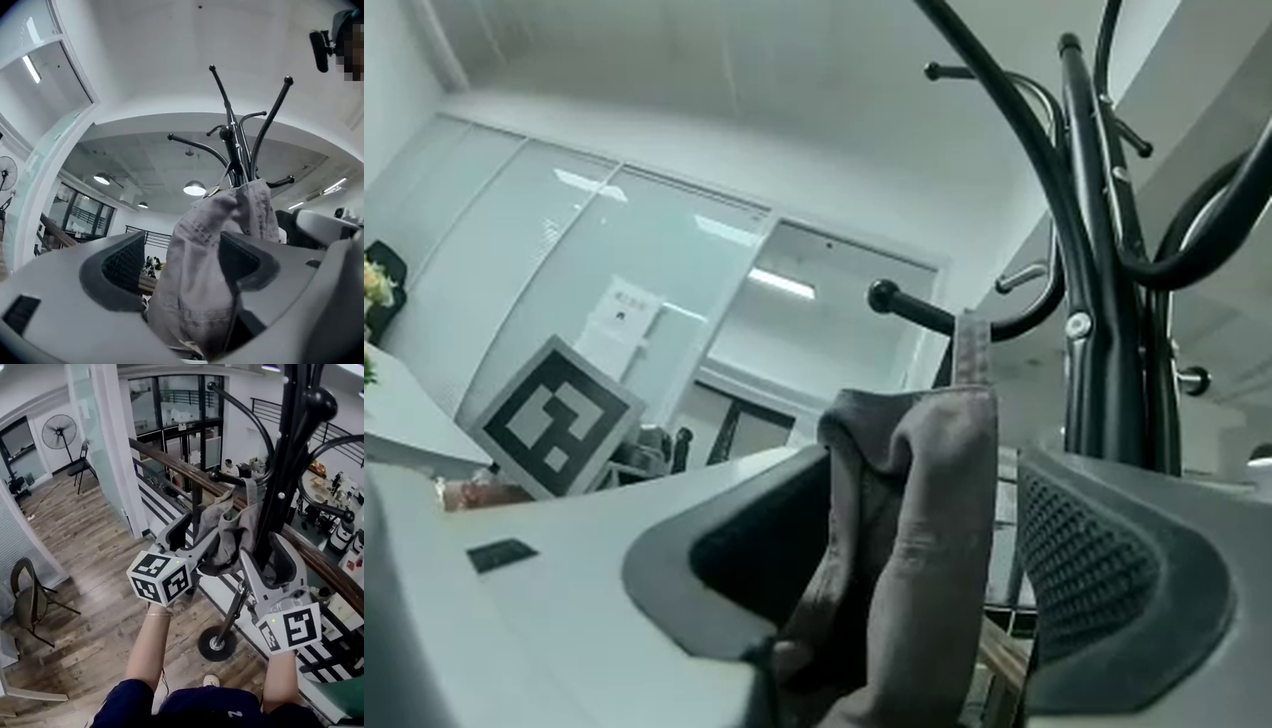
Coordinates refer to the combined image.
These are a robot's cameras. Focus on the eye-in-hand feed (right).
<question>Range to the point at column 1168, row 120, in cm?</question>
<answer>About 44.9 centimeters.</answer>
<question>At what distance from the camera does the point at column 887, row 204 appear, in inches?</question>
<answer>About 70.0 inches.</answer>
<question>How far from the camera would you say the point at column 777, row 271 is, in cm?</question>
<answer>About 360.8 centimeters.</answer>
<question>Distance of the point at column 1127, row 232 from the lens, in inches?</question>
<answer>About 4.8 inches.</answer>
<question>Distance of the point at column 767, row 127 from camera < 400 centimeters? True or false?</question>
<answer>True.</answer>
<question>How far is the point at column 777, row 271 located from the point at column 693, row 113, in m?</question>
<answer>About 1.741 meters.</answer>
